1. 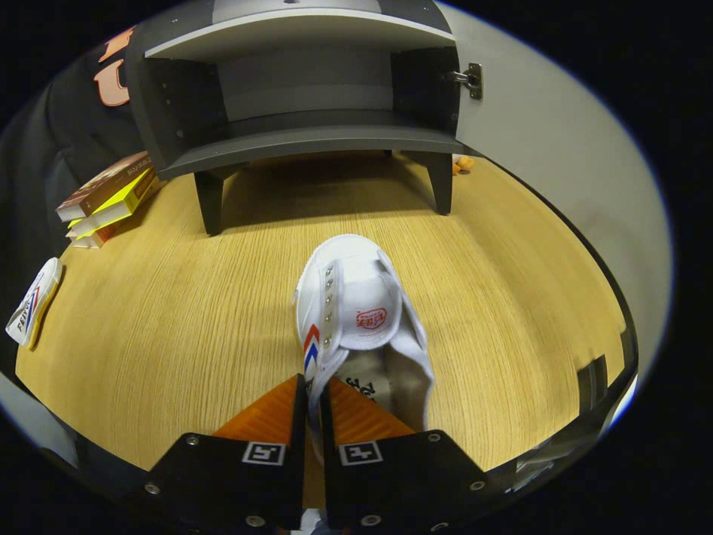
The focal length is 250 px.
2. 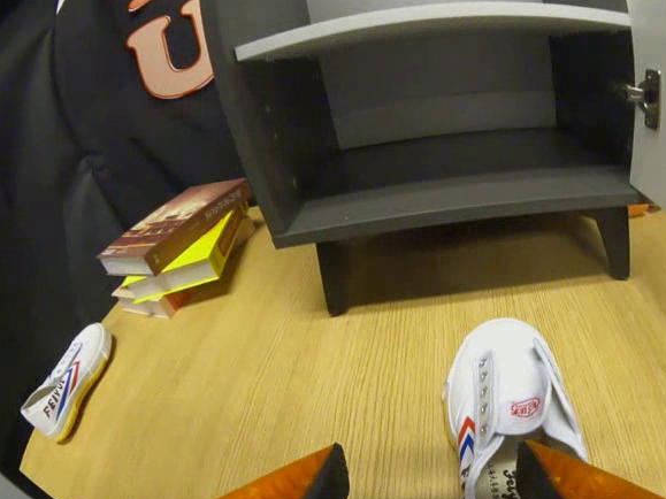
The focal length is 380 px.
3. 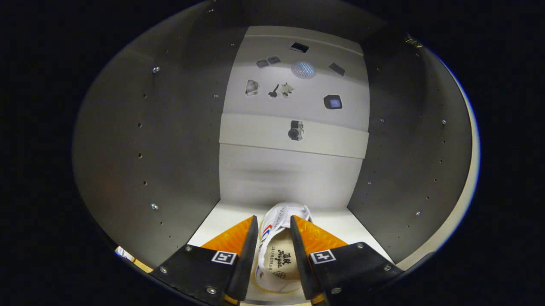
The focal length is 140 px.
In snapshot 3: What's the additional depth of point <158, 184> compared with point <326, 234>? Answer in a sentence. My estimate is 0.9 inches.
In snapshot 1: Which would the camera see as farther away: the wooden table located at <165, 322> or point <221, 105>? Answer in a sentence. It would be point <221, 105>.
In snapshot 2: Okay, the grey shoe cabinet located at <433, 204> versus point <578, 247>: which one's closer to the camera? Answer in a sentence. The nearer one is the grey shoe cabinet located at <433, 204>.
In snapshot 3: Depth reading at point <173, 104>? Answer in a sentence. That's 5.1 inches.
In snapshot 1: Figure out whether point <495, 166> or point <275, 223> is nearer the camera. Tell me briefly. Closer: point <275, 223>
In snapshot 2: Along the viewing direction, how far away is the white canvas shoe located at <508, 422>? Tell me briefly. About 6.4 inches from the camera.
